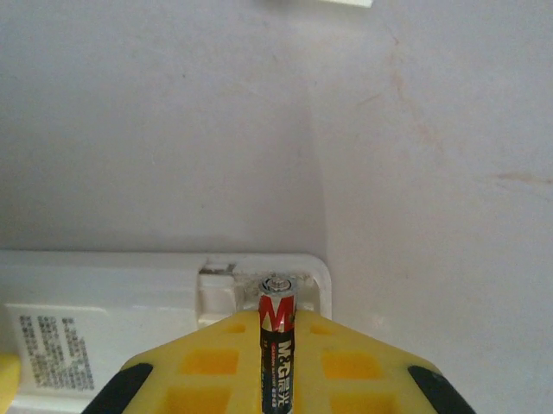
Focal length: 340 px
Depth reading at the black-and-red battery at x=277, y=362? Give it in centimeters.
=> 8.3 centimetres
